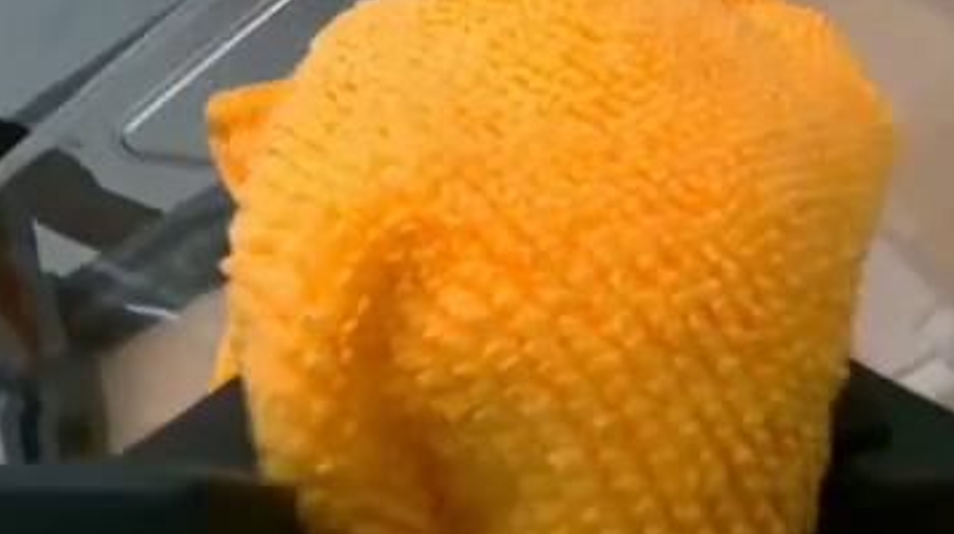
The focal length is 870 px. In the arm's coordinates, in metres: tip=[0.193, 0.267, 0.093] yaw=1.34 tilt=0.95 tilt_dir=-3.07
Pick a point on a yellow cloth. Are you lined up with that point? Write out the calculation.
Yellow cloth: pixel (557, 164)
Spot straight below the gripper: (509, 293)
Error right in the picture ≈ 0.017 m
Error up in the picture ≈ -0.007 m (as if seen from straight overhead; perspective puts the point's pixel above the landing spot)
Picture right, in the arm's axes = (cos(yaw), sin(yaw)) = (cos(1.34), sin(1.34)) = (0.229, 0.973)
Picture up, in the arm's axes = (-sin(yaw), cos(yaw)) = (-0.973, 0.229)
Move = error right · picture right + error up · picture up = 0.017 · (0.229, 0.973) + (-0.007) · (-0.973, 0.229) = (0.011, 0.015) m
Goal = tip + move = (0.193, 0.267) + (0.011, 0.015) = (0.204, 0.282) m
Distance to move = √(0.011² + 0.015²) = 0.019 m
Lined up (within 0.02 m)? 0.019 < 0.02, so yes
